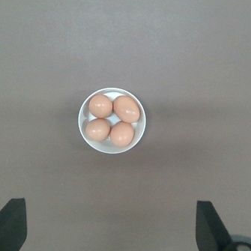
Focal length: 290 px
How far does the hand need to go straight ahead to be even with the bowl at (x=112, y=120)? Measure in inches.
15.0 in
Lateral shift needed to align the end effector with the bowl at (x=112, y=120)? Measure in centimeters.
left 2.4 cm
